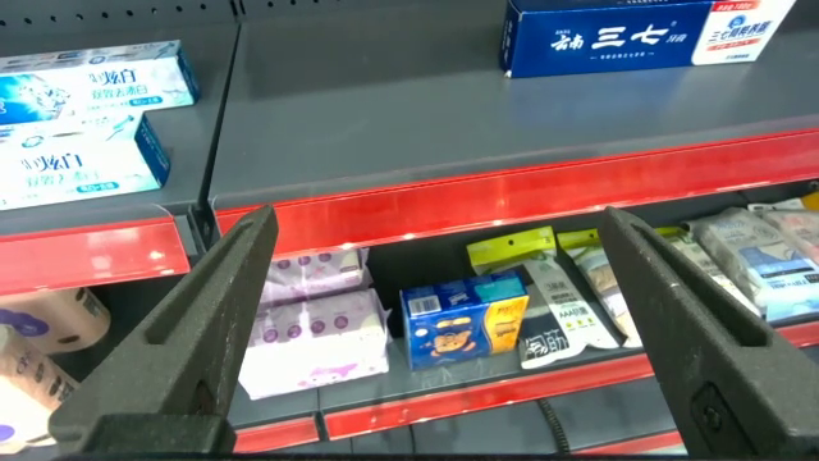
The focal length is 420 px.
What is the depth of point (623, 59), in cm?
36.8
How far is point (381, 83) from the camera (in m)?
0.38
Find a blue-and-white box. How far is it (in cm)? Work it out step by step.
Position in the image: (567, 36)
Opposite edges: (502, 39), (769, 39)
Size in pixels = 769 − 502 = 267 px
Real size ≈ 23.4 cm
Depth = focal length × real size ÷ size in pixels = 420 × 23.4 ÷ 267 = 36.8 cm
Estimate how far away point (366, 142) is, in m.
0.31
